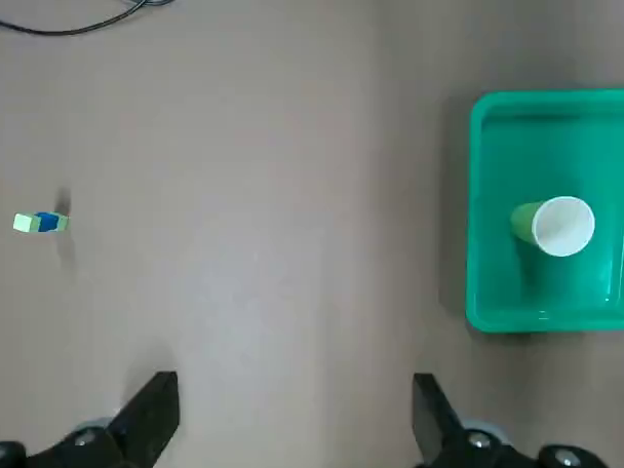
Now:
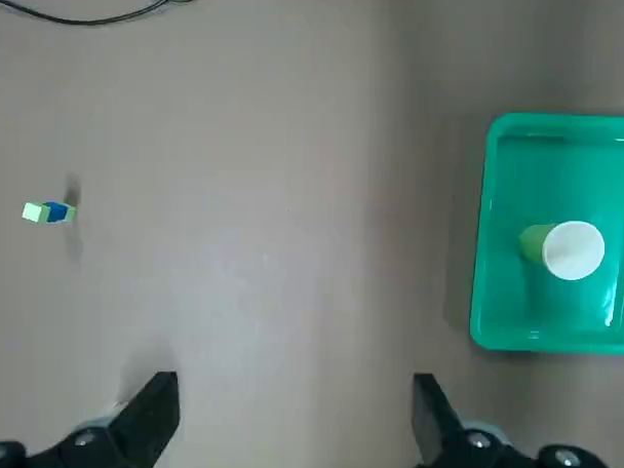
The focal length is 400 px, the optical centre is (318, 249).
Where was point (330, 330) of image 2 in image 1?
[327, 323]
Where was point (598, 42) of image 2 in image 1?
[577, 16]
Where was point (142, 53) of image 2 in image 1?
[122, 59]
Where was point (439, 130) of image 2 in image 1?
[422, 115]
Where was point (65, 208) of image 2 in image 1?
[56, 218]
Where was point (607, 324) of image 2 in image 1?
[605, 299]
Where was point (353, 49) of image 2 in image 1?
[331, 40]
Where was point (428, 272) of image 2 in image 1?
[421, 258]
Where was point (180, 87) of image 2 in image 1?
[162, 90]
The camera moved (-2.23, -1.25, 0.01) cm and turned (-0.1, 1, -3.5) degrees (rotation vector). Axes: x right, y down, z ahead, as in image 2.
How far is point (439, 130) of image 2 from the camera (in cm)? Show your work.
Same point in image 1: (422, 115)
Lens distortion: small
With the camera's turn undone = (422, 115) rotated by (0.1, -1, 3.5) degrees = (423, 121)
Shift in x = 423 - 439 = -16 px
Pixels from centre = 423 - 318 = 105 px
Depth = (focal length * move right - pixels from centre * move ahead) / shift = (400 * (-2.23) - 105 * 0.01) / (-16) = (-892 - 1.05) / (-16) = -893.05 / (-16) = 55.8 cm
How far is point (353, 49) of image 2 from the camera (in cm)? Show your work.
Same point in image 1: (331, 40)
Lens distortion: small
With the camera's turn undone = (331, 40) rotated by (0.1, -1, 3.5) degrees = (337, 40)
Shift in x = 337 - 353 = -16 px
Pixels from centre = 337 - 318 = 19 px
Depth = (focal length * move right - pixels from centre * move ahead) / shift = (400 * (-2.23) - 19 * 0.01) / (-16) = (-892 - 0.19) / (-16) = -892.19 / (-16) = 55.8 cm
